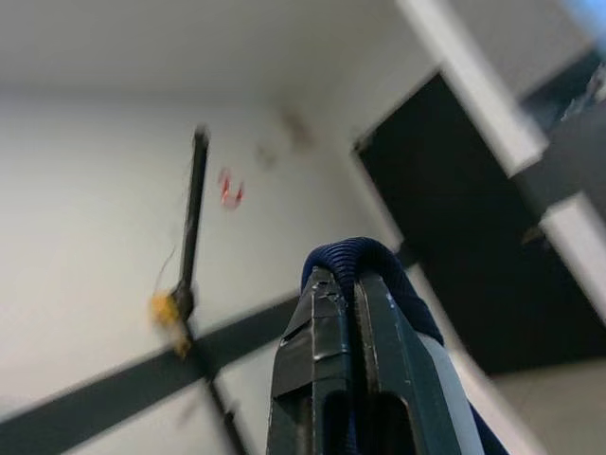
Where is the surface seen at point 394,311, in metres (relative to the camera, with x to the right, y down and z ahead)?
(0.019, 0.018, 0.078)

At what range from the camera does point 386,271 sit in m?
0.11

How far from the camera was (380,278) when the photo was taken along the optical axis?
91 mm

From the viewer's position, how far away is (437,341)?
9.7cm

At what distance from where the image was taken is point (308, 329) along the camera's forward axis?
0.07 metres

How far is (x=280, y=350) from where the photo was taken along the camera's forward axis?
0.08m

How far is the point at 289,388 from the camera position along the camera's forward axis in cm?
6.6

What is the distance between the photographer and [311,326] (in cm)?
7.5

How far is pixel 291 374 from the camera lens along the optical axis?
0.225ft

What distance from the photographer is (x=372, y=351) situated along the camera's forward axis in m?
0.07
